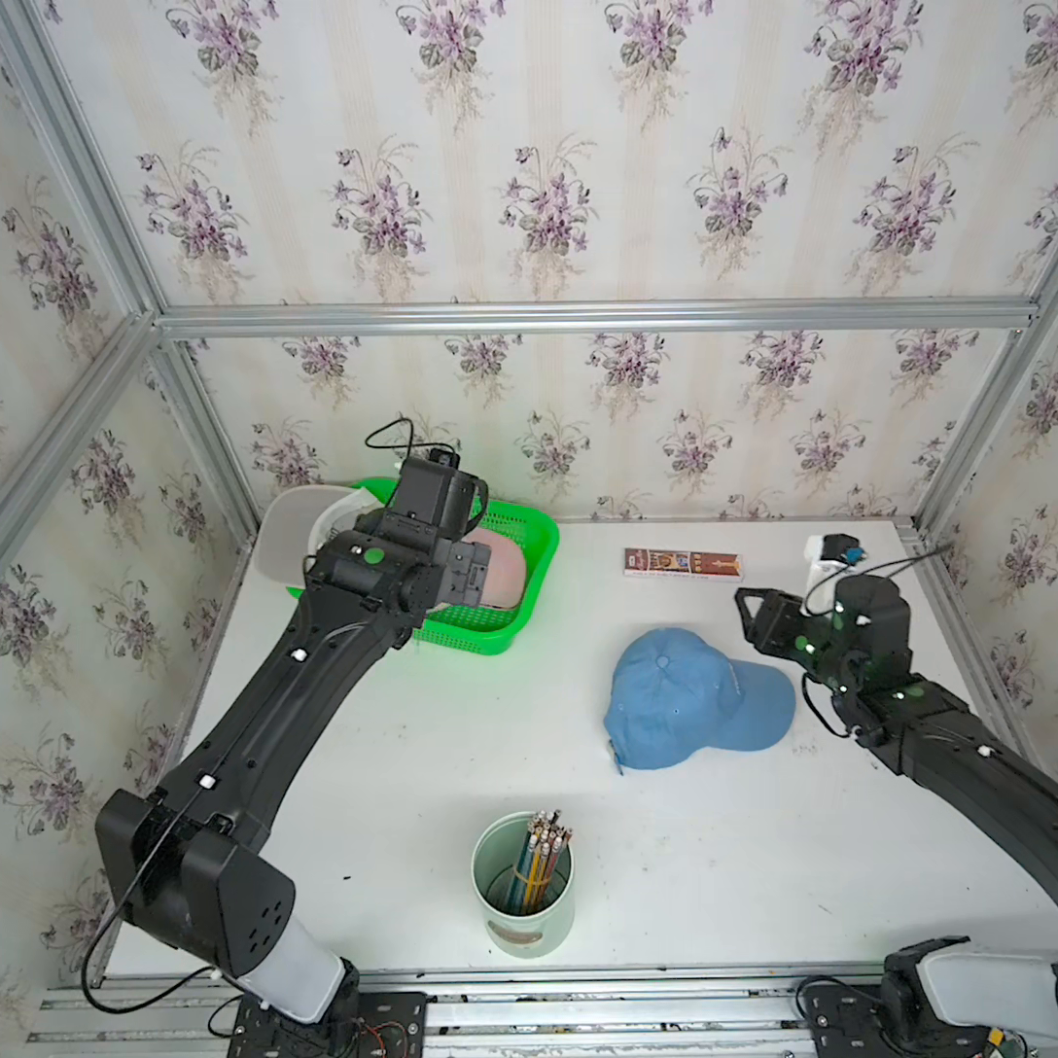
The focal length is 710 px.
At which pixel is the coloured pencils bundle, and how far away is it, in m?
(548, 835), 0.699 m
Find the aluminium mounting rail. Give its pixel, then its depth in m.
(605, 1026), 0.758 m
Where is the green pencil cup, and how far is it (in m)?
(532, 935), 0.725 m
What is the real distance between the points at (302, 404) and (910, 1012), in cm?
107.9
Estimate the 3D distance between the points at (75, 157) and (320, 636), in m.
0.699
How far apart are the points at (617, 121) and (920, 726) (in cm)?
73.2
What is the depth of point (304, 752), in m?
0.484
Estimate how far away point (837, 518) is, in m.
1.268
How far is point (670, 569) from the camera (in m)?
1.156
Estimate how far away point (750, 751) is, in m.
0.956
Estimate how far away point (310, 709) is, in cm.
47.6
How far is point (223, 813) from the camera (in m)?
0.423
